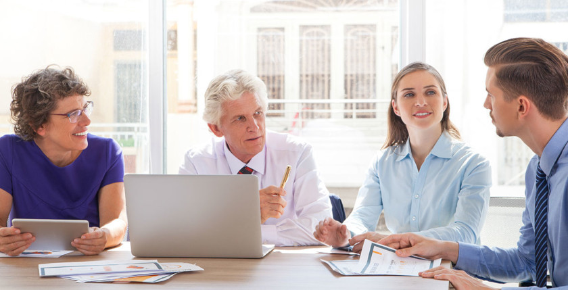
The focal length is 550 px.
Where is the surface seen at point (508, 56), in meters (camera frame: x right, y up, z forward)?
(0.68, 0.27, 1.67)

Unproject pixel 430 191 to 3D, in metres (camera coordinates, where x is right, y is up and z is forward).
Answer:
(0.61, -0.20, 2.29)

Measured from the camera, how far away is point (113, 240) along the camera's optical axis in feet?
6.46

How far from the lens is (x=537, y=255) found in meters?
1.63

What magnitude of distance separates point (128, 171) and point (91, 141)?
3.50ft

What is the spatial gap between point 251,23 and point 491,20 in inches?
56.3

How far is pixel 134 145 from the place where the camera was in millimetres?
3500

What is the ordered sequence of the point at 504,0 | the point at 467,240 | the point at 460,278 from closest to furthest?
the point at 460,278, the point at 467,240, the point at 504,0

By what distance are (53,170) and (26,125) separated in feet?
0.78

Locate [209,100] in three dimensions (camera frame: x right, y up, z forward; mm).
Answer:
(-337, 201, 2469)

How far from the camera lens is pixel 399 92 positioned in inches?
95.4

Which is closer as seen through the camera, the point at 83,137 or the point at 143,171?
the point at 83,137

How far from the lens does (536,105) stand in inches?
63.6

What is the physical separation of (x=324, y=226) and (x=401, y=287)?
55cm

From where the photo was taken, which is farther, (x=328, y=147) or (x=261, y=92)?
(x=328, y=147)

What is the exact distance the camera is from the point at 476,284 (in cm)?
142

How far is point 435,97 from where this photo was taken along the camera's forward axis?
7.72 ft

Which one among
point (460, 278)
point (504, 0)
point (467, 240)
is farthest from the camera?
point (504, 0)

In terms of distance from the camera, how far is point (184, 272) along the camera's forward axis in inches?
61.1

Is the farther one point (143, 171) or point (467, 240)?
point (143, 171)

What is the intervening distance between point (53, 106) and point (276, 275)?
1388 millimetres

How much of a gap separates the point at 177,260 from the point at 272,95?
189 cm

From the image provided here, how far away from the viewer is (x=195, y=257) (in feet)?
5.72
